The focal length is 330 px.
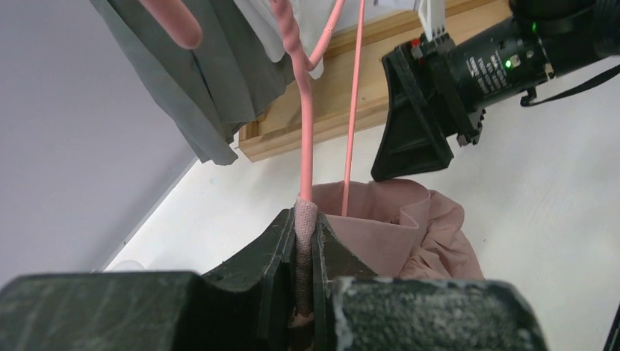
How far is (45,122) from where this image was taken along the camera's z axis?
0.512 m

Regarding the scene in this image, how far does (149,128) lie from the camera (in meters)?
0.642

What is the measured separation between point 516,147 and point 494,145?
2.9 centimetres

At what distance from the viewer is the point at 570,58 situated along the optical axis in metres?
0.210

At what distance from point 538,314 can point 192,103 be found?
1.511ft

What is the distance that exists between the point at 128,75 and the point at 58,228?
30.1 cm

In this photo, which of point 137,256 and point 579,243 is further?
point 137,256

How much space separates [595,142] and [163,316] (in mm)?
586

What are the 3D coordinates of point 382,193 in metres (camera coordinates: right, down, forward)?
(0.068, 0.017, 0.303)

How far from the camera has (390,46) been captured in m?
0.675

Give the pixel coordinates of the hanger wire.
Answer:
(304,173)

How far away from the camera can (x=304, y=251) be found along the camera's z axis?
10.5 cm

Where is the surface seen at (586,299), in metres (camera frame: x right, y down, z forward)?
(0.315, 0.141, 0.357)

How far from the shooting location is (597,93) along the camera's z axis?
1.563ft

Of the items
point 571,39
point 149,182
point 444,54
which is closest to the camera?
point 571,39

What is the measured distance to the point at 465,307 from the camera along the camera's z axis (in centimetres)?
3.1

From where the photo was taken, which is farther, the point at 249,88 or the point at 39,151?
the point at 39,151

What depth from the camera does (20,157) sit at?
1.656 ft
